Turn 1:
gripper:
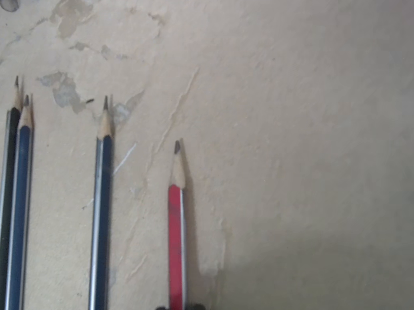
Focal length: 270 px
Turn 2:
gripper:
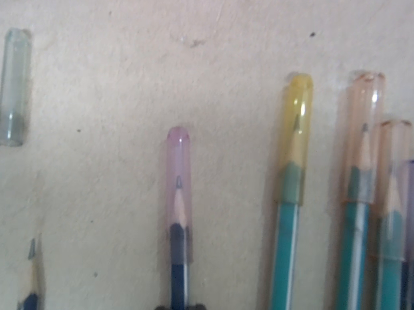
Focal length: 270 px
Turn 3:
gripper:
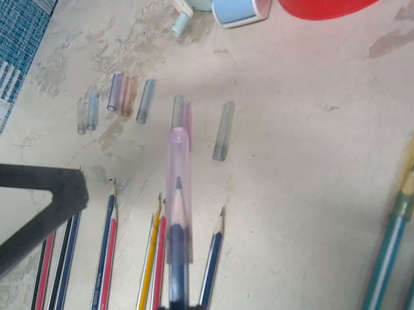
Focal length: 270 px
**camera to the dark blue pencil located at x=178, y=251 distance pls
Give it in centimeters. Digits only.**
9.8

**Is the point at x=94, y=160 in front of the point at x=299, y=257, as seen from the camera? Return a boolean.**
false

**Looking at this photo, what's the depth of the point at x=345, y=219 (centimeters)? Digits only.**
17.2

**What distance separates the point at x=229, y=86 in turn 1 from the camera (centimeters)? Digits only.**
10.5

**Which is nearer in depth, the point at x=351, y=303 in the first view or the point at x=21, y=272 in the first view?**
point at x=351, y=303 in the first view

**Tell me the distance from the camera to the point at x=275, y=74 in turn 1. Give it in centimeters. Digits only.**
9.9

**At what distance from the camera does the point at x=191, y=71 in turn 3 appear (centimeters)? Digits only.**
28.4

